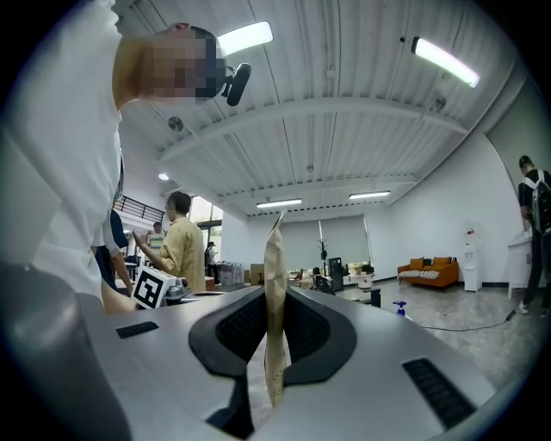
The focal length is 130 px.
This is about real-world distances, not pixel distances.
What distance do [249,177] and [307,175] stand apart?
133.7 centimetres

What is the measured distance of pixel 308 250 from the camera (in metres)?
4.801

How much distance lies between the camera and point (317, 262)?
15.136ft

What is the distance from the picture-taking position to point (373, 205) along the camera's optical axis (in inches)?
176.29

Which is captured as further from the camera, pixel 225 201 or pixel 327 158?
pixel 225 201

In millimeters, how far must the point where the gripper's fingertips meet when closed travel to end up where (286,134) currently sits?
2192

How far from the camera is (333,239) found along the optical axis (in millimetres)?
4721

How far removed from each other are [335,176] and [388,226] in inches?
133.82

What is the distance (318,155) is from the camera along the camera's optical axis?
2233mm

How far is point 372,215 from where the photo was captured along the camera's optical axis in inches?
172.97

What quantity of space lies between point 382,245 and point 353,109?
15.467ft

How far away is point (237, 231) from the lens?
5.432 m

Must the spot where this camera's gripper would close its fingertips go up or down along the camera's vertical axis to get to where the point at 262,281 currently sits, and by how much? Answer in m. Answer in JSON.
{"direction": "down", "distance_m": 2.158}

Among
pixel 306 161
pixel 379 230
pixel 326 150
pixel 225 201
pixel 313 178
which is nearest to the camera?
pixel 326 150

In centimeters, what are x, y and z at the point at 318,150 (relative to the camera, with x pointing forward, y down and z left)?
(210.5, -125.6, -76.3)

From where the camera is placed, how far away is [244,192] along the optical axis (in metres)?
3.404

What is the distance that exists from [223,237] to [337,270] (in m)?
4.697

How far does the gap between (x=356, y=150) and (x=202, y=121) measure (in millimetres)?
2619

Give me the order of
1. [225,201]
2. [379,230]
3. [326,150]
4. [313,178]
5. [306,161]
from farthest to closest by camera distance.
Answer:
[379,230]
[225,201]
[313,178]
[306,161]
[326,150]

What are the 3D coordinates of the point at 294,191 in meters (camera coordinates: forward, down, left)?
(3.186, -0.719, -0.463)

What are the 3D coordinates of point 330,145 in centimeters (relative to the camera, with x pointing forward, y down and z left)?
(198.1, -130.7, -93.4)

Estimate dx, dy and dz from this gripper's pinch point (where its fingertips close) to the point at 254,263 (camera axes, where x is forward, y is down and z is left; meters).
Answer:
(4.725, 1.630, 0.838)

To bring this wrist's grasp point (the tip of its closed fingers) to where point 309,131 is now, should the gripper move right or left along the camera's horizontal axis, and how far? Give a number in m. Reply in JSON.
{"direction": "right", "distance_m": 0.514}

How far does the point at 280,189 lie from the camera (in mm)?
3258

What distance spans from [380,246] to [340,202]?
2.236 m

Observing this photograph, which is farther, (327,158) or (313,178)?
(313,178)

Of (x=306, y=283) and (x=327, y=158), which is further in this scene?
(x=306, y=283)
